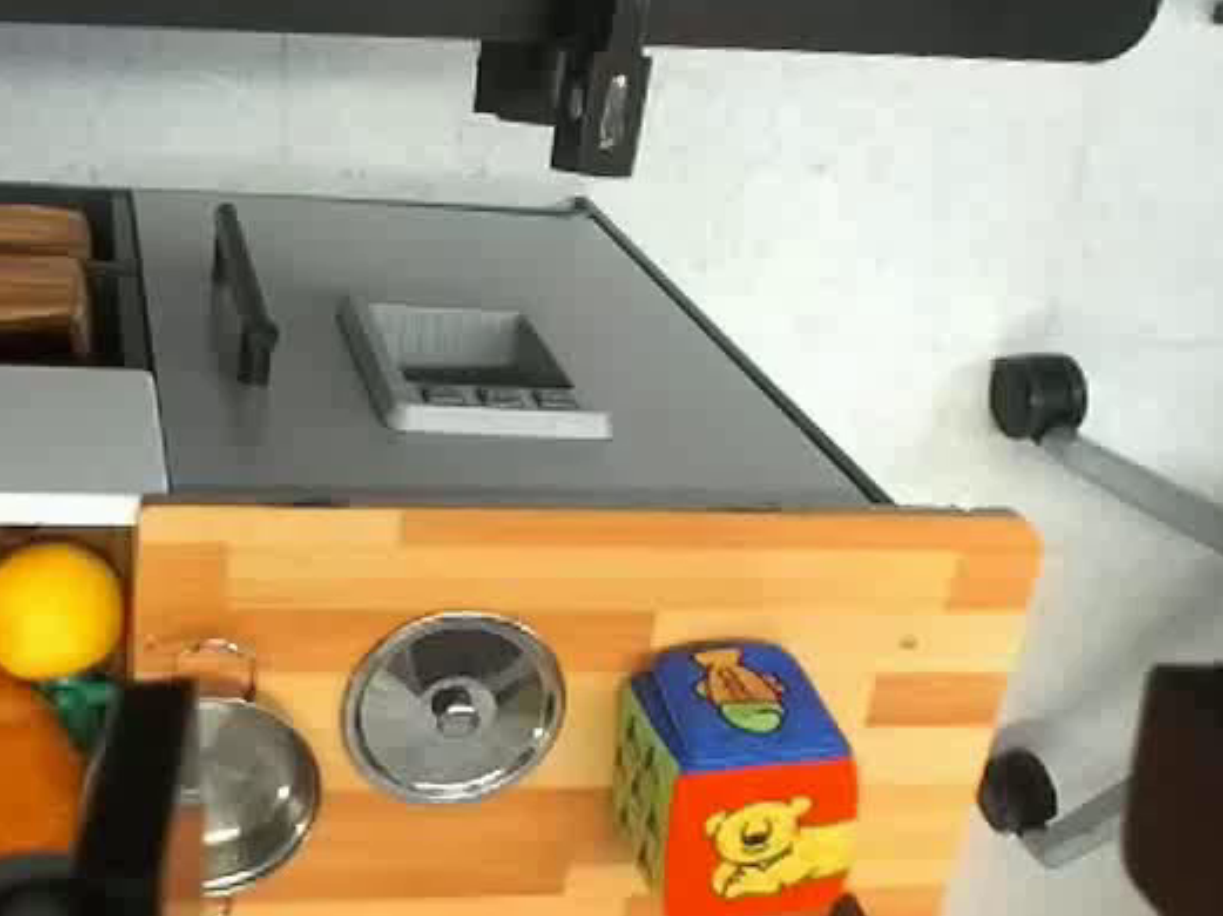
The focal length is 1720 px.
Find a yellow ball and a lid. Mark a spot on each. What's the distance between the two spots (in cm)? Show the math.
Yellow ball: at (57, 590), depth ≈ 70.9 cm
Lid: at (454, 703), depth ≈ 72.0 cm
Offset across the image ≈ 17.0 cm
Depth offset = 72.0 - 70.9 = 1.1 cm
Straight-line distance = √(offset across the image² + depth offset²) = √(17.0² + 1.1²) = 17.0 cm
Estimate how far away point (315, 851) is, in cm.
74.0
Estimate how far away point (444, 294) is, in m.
0.960
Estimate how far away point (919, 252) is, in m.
1.244
